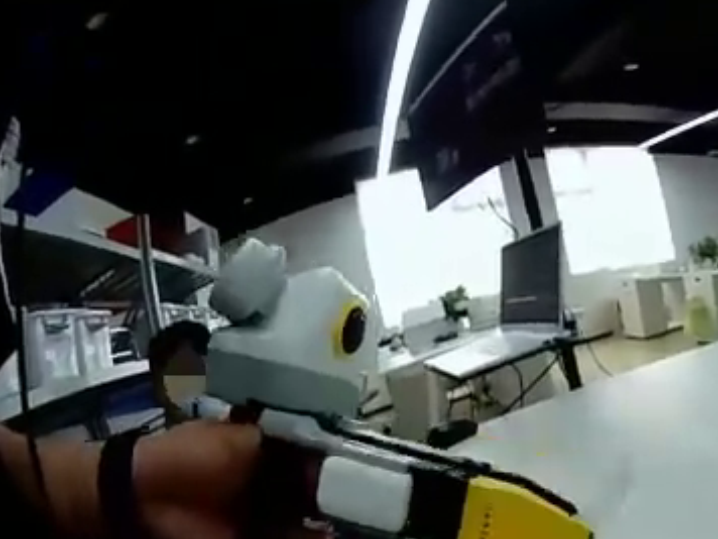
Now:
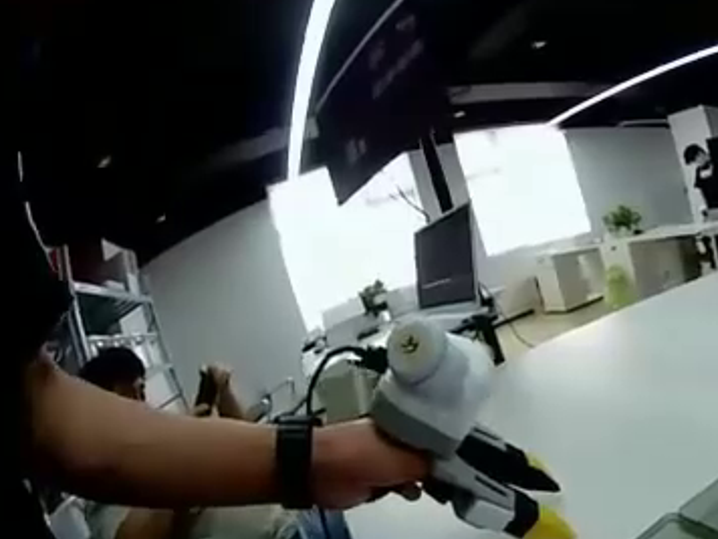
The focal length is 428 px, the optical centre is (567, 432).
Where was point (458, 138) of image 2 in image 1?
[550, 154]
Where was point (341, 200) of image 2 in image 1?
[430, 206]
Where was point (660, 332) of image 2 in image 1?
out of view
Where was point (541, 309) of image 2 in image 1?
[620, 333]
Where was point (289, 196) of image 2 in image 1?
[377, 194]
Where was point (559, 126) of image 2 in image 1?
[650, 150]
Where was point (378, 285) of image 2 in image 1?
[460, 291]
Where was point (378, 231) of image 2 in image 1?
[464, 238]
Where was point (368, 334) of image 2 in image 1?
[445, 338]
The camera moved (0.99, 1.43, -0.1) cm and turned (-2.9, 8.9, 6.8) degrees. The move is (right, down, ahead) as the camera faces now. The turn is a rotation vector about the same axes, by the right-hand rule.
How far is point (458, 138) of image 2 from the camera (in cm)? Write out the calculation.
In image 1: (550, 154)
Lens distortion: too large to triangulate
Depth by eye ≈ 427.7 cm
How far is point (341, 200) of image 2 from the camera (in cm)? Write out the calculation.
In image 1: (430, 206)
Lens distortion: too large to triangulate
Depth by eye ≈ 94.5 cm
